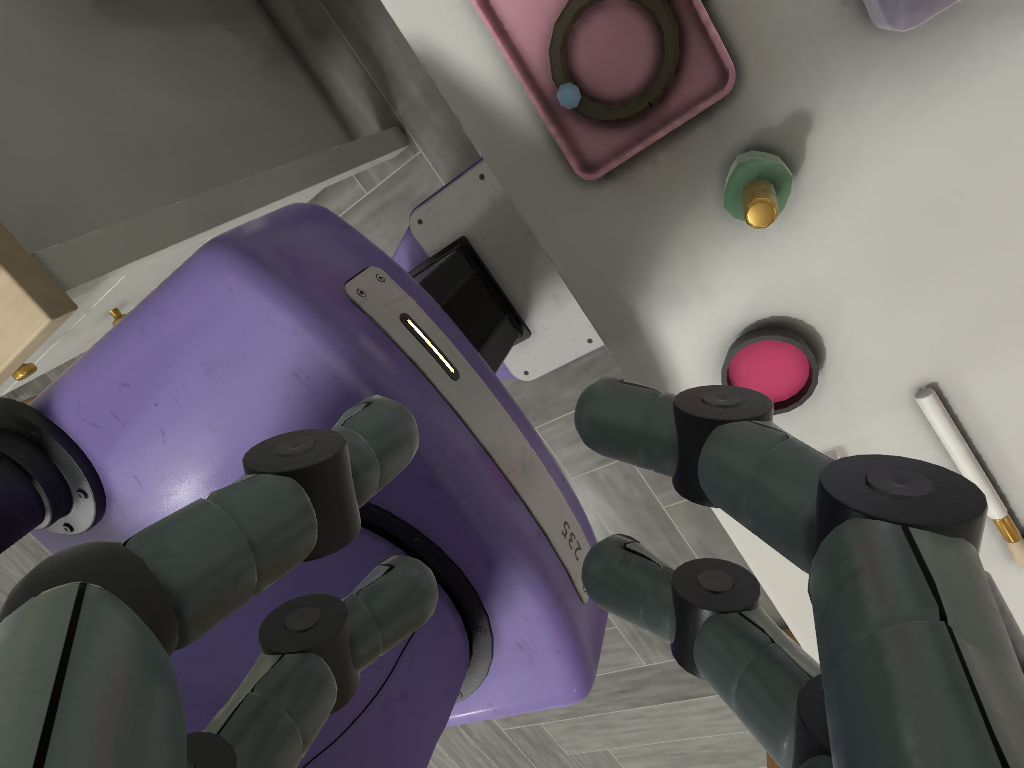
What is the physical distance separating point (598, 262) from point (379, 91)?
94.2 cm

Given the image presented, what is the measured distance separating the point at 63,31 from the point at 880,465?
1.019 meters

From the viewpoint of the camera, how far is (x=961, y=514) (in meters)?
0.071

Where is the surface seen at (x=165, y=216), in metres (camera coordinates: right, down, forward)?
(-0.369, -0.178, 0.682)

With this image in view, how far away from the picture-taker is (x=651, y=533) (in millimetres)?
1469

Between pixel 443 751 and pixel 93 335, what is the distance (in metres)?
1.818

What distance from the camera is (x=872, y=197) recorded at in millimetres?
321

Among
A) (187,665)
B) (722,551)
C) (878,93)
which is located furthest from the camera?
(722,551)

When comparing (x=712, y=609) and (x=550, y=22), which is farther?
(x=550, y=22)

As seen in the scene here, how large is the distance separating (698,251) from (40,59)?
813mm

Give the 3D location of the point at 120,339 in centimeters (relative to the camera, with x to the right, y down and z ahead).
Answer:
(-17.9, -2.0, 29.3)

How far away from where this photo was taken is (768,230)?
34.2 cm

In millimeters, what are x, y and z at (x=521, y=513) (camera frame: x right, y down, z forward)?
(4, 60, 298)

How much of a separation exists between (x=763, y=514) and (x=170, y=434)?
0.993 feet

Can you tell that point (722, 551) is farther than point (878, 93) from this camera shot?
Yes

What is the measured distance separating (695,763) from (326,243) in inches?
79.60

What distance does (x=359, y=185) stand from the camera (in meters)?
1.251

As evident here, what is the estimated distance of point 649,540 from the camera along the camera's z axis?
1481 mm

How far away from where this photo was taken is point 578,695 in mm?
326

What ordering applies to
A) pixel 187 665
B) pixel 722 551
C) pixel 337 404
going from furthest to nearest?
pixel 722 551 → pixel 337 404 → pixel 187 665

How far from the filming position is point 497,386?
1.065 ft

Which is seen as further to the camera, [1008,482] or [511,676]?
[1008,482]

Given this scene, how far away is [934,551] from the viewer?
0.067 m
